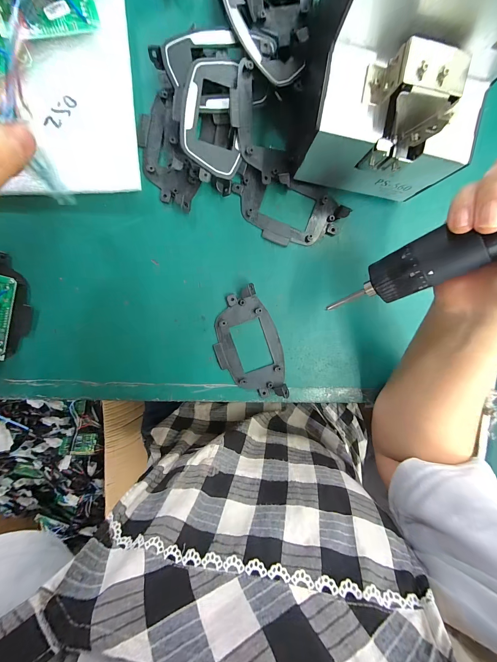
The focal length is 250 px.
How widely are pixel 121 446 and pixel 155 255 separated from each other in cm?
50.1

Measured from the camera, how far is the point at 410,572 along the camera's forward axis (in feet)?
0.624

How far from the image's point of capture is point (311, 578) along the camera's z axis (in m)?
0.177

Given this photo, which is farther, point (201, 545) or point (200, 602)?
point (201, 545)

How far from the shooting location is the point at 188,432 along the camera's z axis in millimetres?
372

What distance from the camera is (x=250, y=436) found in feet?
1.076

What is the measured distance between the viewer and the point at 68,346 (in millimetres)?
267

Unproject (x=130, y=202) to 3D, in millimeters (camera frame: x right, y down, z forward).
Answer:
(-117, -127, 251)

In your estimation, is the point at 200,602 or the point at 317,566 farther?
the point at 317,566

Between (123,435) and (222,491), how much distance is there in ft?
1.400

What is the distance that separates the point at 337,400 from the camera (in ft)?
0.968

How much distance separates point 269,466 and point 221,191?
0.976 feet

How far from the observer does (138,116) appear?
244 mm

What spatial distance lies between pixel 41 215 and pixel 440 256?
0.340 meters

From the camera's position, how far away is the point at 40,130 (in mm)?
227

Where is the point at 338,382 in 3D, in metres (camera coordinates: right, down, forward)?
(0.103, 0.060, 0.292)

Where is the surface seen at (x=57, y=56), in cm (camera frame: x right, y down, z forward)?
(-16.9, -24.2, 22.5)

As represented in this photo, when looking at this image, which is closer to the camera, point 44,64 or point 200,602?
point 200,602

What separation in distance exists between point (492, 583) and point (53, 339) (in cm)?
41.1

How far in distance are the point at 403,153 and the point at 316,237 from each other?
9.5 centimetres

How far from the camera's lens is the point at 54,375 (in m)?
0.266

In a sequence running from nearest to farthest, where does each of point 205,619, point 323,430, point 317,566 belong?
point 205,619, point 317,566, point 323,430

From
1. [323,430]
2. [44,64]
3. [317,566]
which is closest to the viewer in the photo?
[317,566]
